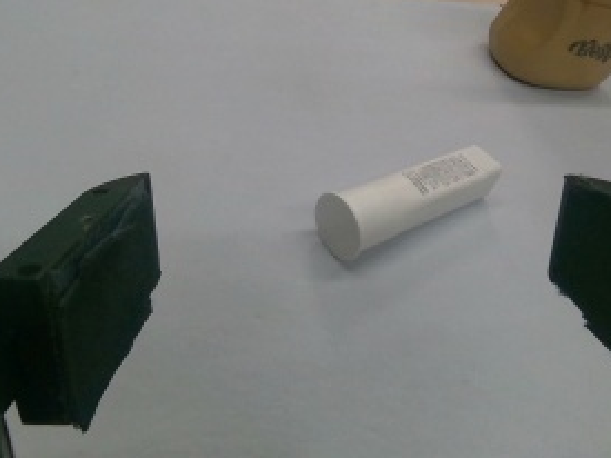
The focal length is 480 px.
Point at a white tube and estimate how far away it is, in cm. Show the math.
Position in the image: (409, 201)
Edges: (400, 171), (418, 226)
Span in the image = √((418 − 400)² + (226 − 171)²) = 58 px
Real span ≈ 2.3 cm
Depth = focal length × real span / span in the image = 480 × 2.3 / 58 = 19.0 cm
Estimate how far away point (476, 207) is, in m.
0.225
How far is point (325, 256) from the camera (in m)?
0.189
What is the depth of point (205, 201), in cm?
19.9
